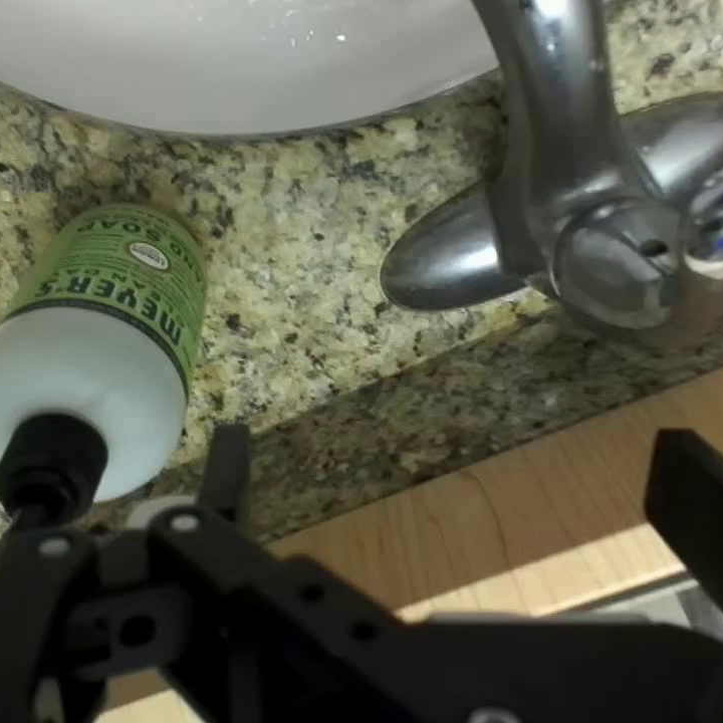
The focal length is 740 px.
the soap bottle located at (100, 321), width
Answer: 5.8 centimeters
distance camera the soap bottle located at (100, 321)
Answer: 20.8 centimeters
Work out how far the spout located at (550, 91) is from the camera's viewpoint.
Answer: 21.6 centimeters
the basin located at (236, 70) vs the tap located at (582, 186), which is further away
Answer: the basin
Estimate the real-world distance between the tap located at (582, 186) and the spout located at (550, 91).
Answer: 3.4 centimeters
